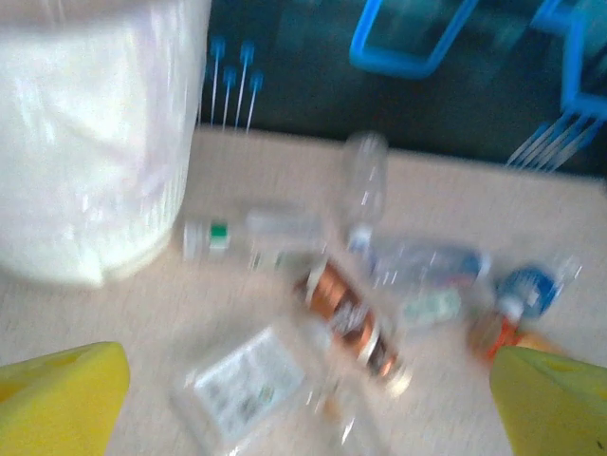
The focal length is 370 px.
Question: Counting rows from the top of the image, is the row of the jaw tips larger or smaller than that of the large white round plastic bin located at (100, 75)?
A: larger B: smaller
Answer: A

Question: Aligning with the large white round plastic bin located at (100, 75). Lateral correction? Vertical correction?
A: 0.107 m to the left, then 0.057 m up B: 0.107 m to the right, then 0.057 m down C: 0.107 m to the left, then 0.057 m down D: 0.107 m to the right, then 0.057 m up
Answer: A

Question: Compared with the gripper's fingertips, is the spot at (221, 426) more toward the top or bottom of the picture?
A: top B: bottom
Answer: B

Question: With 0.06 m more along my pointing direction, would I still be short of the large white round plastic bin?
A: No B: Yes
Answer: B

